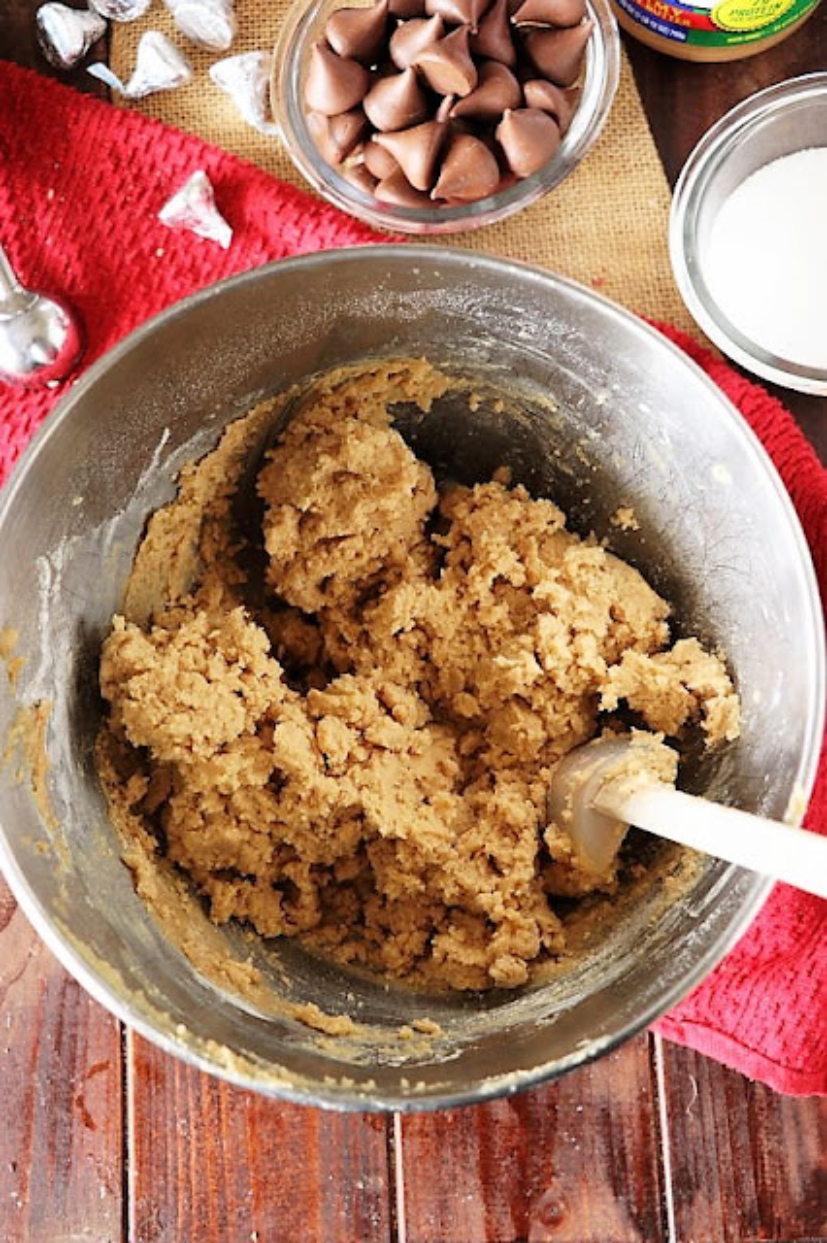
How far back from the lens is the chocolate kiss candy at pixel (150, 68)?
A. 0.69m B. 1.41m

A.

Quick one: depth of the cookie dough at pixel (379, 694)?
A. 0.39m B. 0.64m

B.

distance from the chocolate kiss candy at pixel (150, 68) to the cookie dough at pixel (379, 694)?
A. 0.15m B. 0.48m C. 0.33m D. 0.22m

D.

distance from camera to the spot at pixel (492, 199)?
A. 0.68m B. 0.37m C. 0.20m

A.

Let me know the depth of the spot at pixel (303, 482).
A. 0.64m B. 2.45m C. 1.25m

A.

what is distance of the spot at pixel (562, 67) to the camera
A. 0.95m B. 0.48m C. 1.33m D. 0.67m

D.

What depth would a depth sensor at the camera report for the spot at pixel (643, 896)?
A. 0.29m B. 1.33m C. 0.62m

C.

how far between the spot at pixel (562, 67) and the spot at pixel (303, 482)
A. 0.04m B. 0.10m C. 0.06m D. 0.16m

D.

